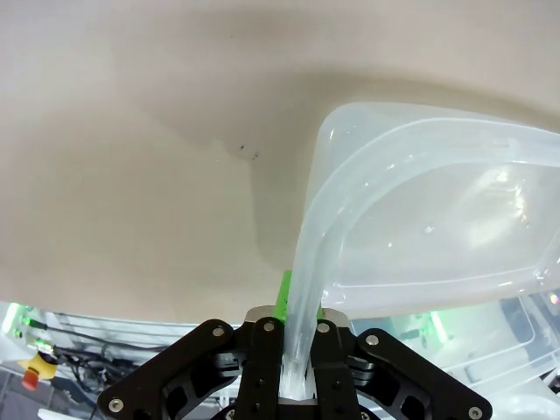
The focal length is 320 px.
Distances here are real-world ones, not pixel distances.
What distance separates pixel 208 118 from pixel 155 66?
0.039 m

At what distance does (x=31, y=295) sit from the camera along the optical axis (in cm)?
22.2

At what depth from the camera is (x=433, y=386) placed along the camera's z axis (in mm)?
78

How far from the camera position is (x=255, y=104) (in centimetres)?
15.3

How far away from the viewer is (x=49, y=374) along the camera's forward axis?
497 mm

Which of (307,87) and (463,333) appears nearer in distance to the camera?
(307,87)

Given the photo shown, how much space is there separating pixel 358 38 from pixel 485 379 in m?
0.424

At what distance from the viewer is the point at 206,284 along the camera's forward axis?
0.222 metres

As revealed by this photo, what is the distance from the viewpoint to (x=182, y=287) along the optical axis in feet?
0.730

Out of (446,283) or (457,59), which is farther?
(446,283)

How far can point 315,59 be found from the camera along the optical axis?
5.55 inches

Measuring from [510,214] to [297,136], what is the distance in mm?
170

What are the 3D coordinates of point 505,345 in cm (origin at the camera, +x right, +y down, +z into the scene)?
(31.3, 18.2, 33.6)

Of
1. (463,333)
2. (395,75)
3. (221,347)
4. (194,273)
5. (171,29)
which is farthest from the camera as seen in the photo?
(463,333)

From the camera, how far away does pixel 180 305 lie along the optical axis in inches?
9.23

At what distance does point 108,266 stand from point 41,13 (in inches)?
6.90

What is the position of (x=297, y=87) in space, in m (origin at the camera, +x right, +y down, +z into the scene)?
(0.008, -0.063, 0.149)

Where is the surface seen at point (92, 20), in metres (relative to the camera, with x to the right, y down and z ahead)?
(-0.093, -0.096, 0.116)

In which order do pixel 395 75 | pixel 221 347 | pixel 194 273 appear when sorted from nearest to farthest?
pixel 221 347 → pixel 395 75 → pixel 194 273

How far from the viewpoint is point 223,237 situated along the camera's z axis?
7.83 inches

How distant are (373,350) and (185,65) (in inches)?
5.75

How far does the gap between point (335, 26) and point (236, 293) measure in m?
0.188

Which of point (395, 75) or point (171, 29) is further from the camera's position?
point (395, 75)
